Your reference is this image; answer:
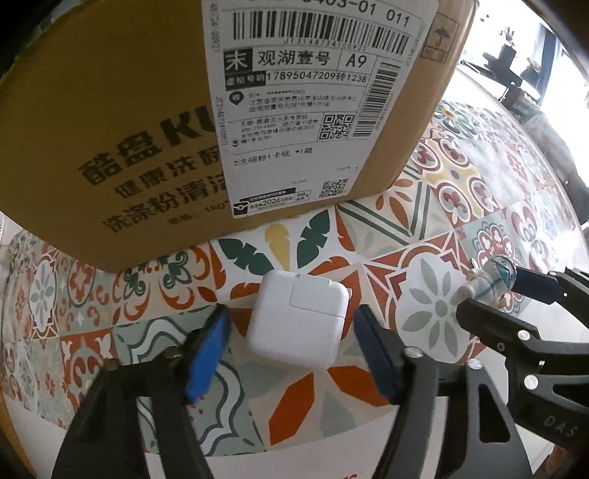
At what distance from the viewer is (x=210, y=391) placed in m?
0.111

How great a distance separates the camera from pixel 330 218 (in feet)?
0.502

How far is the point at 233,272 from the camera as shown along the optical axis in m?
0.139

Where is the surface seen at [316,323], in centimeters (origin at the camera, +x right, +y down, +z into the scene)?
(1.1, 3.3, 10.0)

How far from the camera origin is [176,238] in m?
0.125

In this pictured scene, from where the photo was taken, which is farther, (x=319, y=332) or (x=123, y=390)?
(x=319, y=332)

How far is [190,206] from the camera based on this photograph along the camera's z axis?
0.102m

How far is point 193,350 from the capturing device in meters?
0.075

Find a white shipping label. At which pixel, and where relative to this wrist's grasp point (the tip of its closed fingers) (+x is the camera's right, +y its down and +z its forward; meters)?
(313, 100), offset (0.008, -0.089, -0.062)

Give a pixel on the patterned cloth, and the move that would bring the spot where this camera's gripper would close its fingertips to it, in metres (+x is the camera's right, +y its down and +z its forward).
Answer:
(460,192), offset (0.159, -0.090, 0.034)

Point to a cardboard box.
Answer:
(110,111)

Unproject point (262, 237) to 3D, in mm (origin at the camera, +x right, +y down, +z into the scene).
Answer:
(-20, -9, 148)

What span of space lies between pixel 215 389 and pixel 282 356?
0.057m

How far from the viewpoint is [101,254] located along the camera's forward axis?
0.106 meters

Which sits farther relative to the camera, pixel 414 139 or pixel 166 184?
pixel 414 139

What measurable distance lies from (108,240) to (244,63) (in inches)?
4.50

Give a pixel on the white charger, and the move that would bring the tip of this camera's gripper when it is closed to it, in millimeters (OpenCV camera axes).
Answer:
(299, 320), offset (4, -3, -30)

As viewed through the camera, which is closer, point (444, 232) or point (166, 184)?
point (166, 184)

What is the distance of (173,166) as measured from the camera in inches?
2.98

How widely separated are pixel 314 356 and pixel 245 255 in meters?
0.078

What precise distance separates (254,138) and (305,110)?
0.022 meters

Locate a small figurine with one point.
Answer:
(490, 280)
